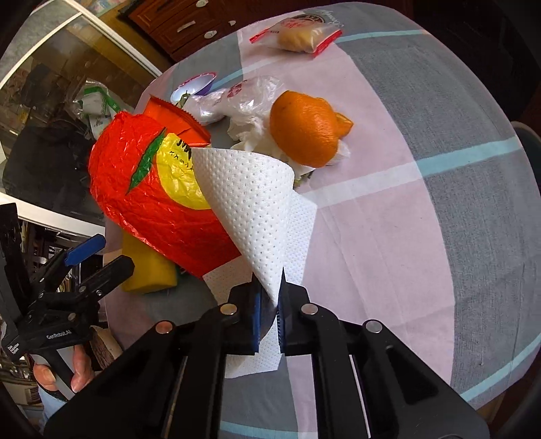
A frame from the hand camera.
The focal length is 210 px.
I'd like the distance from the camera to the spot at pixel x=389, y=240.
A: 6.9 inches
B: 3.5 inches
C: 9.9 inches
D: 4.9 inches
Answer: D
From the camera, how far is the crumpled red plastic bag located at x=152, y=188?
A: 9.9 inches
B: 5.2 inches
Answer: B
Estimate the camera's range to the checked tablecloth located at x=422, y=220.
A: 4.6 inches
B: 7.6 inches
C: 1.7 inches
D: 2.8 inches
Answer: A
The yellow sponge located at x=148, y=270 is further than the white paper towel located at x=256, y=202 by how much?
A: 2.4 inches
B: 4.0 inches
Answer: A
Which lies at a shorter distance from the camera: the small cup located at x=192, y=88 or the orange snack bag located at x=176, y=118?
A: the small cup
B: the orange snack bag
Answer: B
